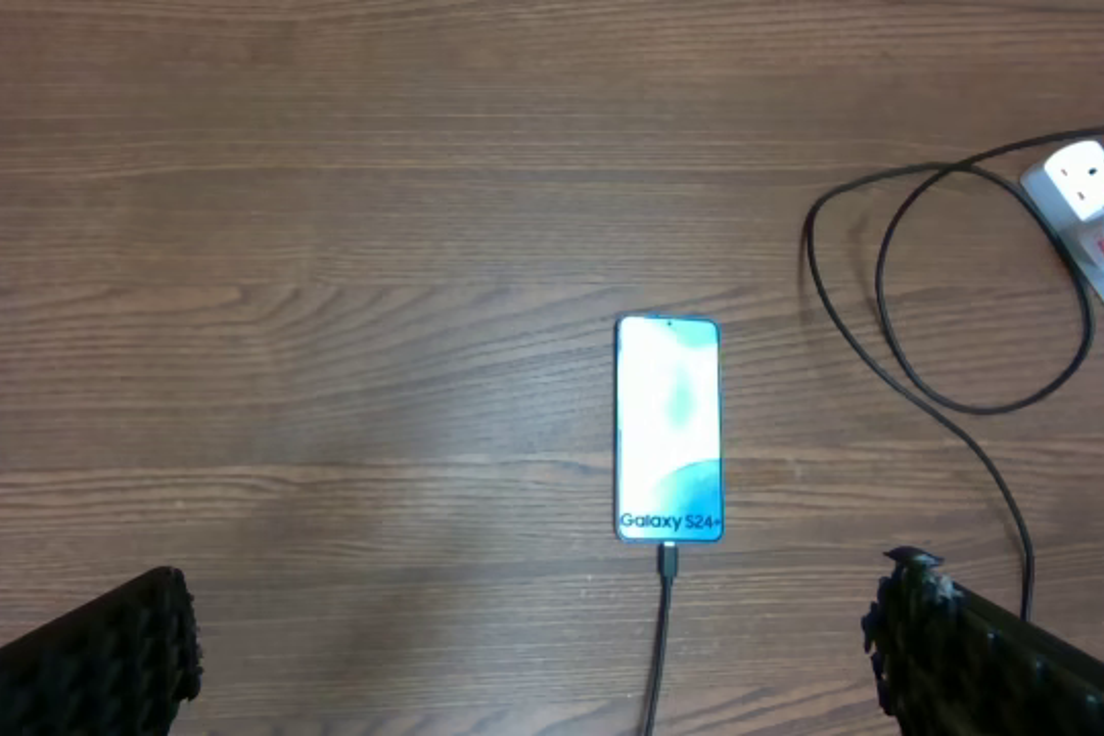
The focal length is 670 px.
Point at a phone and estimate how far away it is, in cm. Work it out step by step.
Location: (671, 432)
Edge pixels: (669, 317), (669, 540)
Size in pixels = 540 - 317 = 223 px
Actual size ≈ 15.5 cm
Depth = focal length * actual size / size in pixels = 670 * 15.5 / 223 = 46.6 cm
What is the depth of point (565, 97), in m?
0.509
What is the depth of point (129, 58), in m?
0.473
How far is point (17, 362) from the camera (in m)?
0.427
